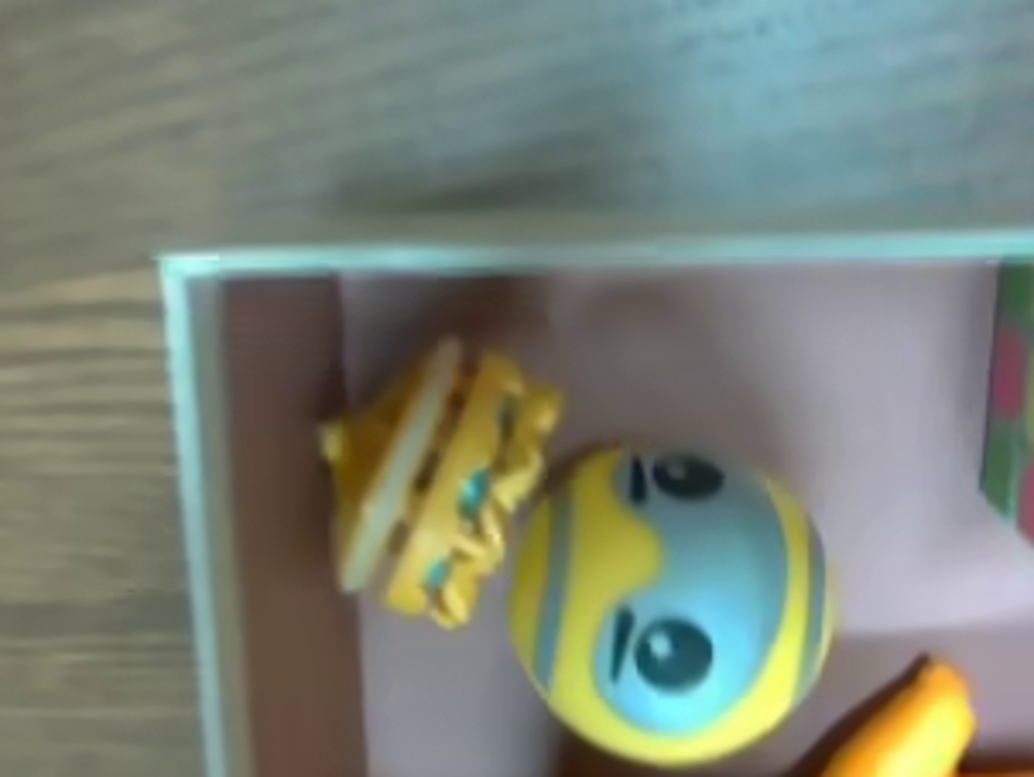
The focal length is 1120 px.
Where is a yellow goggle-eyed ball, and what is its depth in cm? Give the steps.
Location: (669, 621)
Edges: (511, 599), (829, 618)
Size in pixels = √((829 − 511)² + (618 − 599)²) = 319 px
Actual size ≈ 5.3 cm
Distance = focal length × actual size ÷ size in pixels = 1120 × 5.3 ÷ 319 = 18.6 cm
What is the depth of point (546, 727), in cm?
24.9
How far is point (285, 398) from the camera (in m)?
0.18
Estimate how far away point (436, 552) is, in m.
0.19
